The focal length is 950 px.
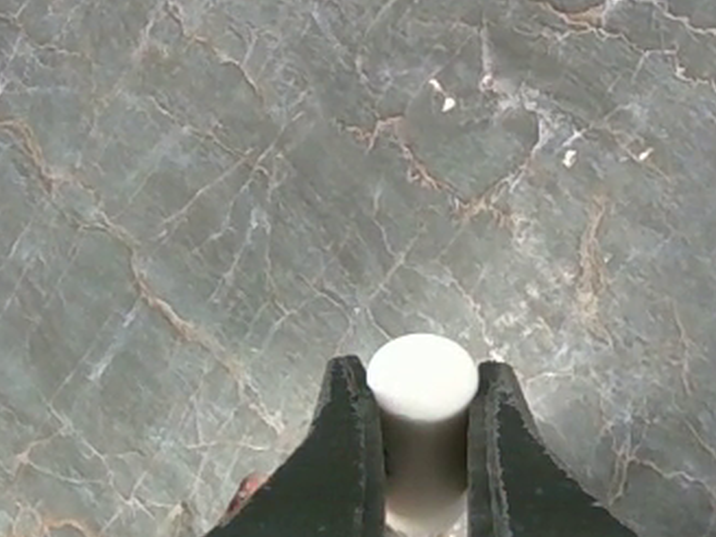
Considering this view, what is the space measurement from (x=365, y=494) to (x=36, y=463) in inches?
6.71

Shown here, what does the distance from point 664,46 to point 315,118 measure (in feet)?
0.27

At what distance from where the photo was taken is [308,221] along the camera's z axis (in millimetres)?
222

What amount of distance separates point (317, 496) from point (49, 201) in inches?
7.30

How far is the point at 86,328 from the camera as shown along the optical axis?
243mm

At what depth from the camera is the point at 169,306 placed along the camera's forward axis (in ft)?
0.77

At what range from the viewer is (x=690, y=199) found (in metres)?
0.18

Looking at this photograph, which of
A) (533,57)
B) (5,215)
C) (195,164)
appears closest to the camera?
(533,57)

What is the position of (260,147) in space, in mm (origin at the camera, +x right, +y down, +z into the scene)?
(-23, -29, 232)

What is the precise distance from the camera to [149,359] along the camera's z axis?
23.3cm

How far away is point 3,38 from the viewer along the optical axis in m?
0.28

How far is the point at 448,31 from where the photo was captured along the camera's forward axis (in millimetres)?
216

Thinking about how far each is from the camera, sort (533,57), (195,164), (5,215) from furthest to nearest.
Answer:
1. (5,215)
2. (195,164)
3. (533,57)

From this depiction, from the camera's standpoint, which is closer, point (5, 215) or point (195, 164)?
point (195, 164)

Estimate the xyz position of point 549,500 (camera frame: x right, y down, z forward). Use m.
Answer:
(0.018, 0.022, 0.088)

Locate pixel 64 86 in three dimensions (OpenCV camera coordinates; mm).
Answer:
(-78, -49, 262)

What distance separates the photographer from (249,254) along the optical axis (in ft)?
0.74

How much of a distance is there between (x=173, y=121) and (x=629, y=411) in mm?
135

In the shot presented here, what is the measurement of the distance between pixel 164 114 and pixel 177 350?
0.06 m

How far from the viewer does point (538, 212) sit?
0.651ft
